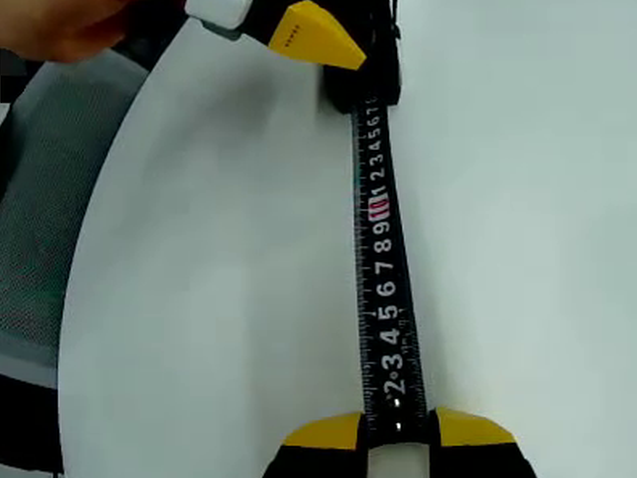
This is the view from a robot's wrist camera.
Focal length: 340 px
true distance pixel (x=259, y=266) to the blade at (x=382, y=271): 7.5 cm
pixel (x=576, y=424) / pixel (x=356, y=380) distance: 9.5 cm
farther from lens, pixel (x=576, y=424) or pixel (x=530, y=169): pixel (x=530, y=169)
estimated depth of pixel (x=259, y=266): 18.0 cm
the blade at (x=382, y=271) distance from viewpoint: 12.9 cm
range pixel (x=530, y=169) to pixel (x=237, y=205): 16.7 cm
